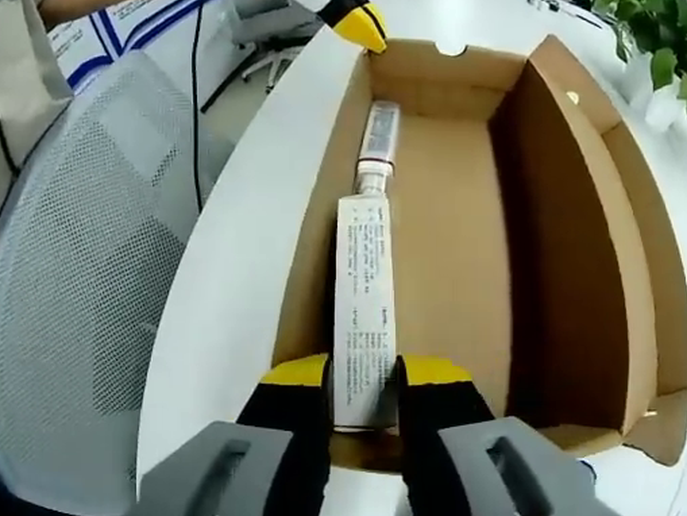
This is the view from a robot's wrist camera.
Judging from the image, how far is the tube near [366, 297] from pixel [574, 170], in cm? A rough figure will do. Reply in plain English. Measured point to point, the tube near [366, 297] and pixel [574, 170] are 15 cm apart.
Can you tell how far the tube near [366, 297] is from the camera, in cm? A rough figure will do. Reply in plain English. Along the camera's viewing axis, the tube near [366, 297] is 13 cm out.
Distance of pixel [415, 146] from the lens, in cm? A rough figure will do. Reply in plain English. In this image, the depth of pixel [415, 146] is roughly 24 cm.
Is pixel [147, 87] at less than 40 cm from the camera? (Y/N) Y
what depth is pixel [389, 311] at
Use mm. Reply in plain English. Measured from the camera, pixel [389, 311] is 124 mm away.
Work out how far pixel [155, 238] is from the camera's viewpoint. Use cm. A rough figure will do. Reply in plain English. From where the picture was taken, pixel [155, 238] is about 23 cm away.
